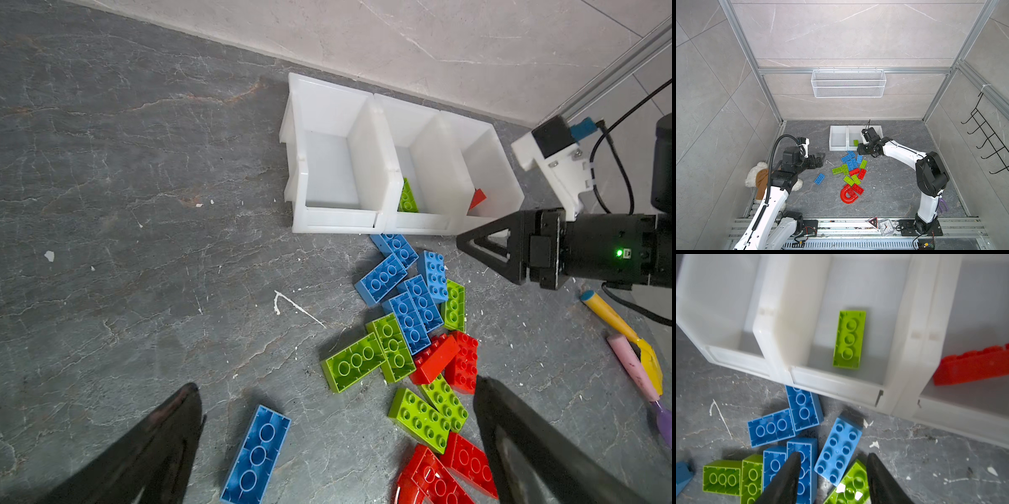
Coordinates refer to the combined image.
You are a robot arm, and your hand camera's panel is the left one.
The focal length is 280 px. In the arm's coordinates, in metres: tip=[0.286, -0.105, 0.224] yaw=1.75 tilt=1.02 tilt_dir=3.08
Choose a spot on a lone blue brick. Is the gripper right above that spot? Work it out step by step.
Lone blue brick: at (256, 453)
Where the gripper would land: (263, 406)
Offset right in the picture ≈ 0.000 m
Offset up in the picture ≈ -0.034 m
Picture right, in the arm's axes = (cos(yaw), sin(yaw)) = (cos(1.75), sin(1.75)) = (-0.178, 0.984)
Picture up, in the arm's axes = (-sin(yaw), cos(yaw)) = (-0.984, -0.178)
Move = offset right × picture right + offset up × picture up = 0.000 × (-0.178, 0.984) + (-0.034) × (-0.984, -0.178) = (0.033, 0.006) m
Target = tip + move = (0.286, -0.105) + (0.033, 0.006) = (0.319, -0.099) m
Length of the move = √(0.033² + 0.006²) = 0.034 m
Lined up (within 0.02 m)? 0.034 ≥ 0.02, so no
